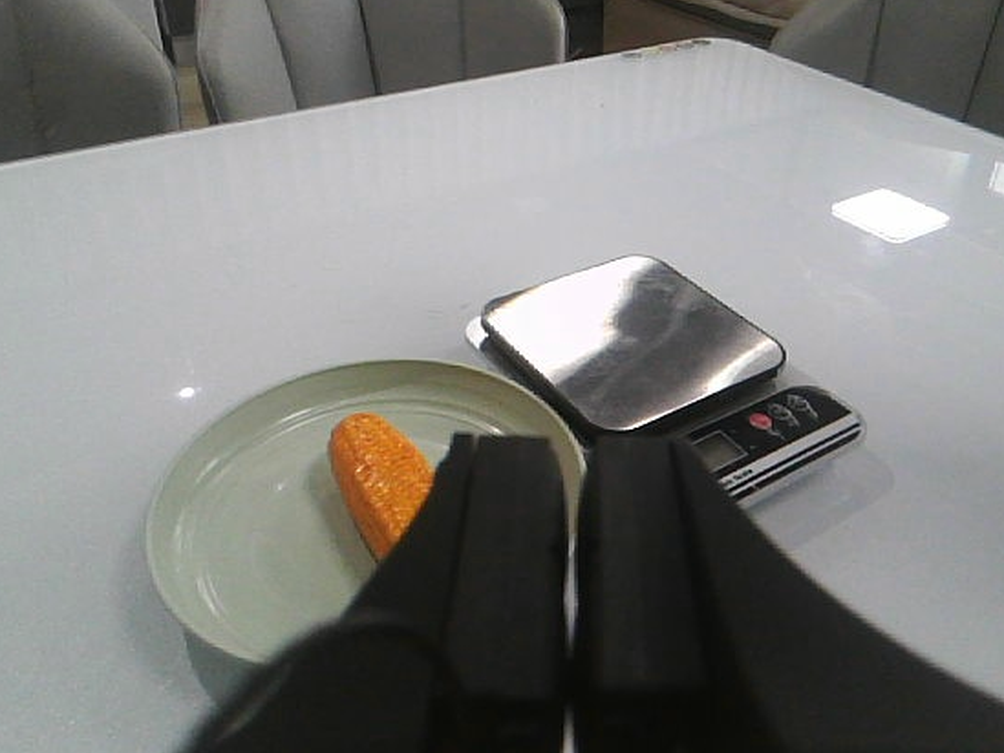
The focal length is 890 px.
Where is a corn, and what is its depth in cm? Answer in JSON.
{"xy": [381, 470], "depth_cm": 40.4}
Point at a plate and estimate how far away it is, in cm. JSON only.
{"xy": [258, 556], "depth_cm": 40.3}
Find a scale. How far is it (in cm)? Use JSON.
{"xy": [620, 342], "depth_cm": 50.5}
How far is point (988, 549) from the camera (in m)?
0.44
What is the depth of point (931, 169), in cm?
83.0
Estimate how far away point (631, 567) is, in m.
0.09
